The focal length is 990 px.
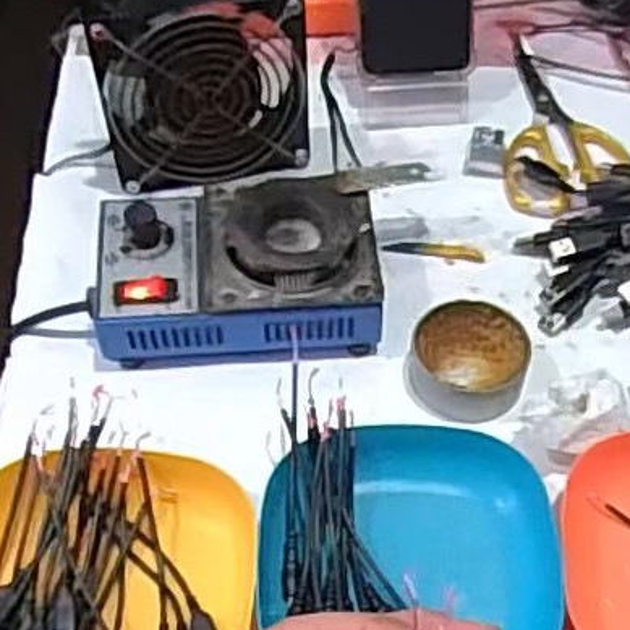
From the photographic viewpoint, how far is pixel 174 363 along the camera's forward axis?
555 millimetres

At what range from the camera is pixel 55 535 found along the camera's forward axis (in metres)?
0.457

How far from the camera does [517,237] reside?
60.9cm

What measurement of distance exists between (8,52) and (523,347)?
0.516 meters

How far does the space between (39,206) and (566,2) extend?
0.409m

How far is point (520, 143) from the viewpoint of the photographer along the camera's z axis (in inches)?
25.89

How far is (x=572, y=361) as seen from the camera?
0.548 metres

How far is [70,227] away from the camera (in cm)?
62.0

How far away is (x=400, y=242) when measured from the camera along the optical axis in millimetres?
611

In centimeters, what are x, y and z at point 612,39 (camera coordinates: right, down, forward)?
(21.8, -19.8, 73.0)

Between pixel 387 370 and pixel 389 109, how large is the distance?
8.42 inches

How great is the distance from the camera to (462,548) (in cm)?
47.0

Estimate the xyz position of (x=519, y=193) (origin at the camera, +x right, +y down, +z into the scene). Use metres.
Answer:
(0.130, -0.076, 0.629)

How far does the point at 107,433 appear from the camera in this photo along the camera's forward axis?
1.579ft

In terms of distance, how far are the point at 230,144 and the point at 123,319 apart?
16.0 centimetres

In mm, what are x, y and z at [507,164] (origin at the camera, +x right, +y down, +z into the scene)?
(125, -95, 640)

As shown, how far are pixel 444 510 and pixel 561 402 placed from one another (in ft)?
0.302
